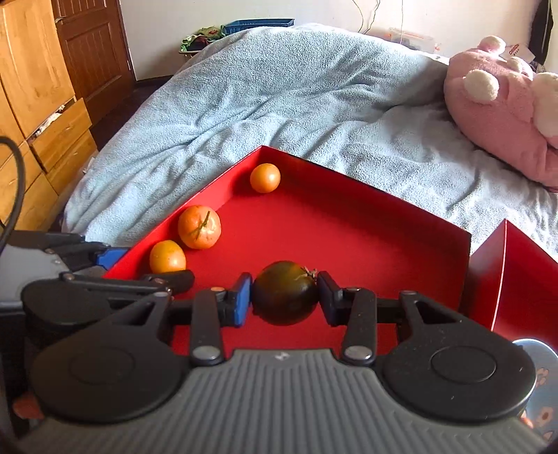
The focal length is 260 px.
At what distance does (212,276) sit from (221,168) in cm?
14.1

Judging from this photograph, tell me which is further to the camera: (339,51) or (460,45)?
(460,45)

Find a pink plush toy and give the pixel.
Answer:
(502, 115)

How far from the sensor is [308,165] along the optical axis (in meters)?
0.262

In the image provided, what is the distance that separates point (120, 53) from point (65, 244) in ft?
8.019

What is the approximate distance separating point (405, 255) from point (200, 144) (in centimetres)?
30.4

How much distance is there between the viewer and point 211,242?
0.217 meters

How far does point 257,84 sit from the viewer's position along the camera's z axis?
38.9cm

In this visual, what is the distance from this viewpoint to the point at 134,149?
366mm

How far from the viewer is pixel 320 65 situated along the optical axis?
38.3cm

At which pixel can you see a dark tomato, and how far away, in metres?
(284, 292), 0.121 metres

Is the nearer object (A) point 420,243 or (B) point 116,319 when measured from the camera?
(B) point 116,319

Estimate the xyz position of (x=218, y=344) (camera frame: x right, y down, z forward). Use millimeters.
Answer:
(-17, 33, 60)

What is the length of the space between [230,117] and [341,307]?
1.280 feet

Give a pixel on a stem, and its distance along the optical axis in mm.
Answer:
(200, 227), 207 mm

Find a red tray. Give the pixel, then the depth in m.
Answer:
[366,203], 0.242 m

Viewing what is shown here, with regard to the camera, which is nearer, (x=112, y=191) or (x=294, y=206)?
(x=294, y=206)

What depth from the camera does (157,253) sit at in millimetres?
190

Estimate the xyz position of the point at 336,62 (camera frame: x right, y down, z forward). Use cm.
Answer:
(9.2, -26.1, 38.4)

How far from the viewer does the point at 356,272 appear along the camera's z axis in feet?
0.680

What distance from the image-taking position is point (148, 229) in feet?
0.773
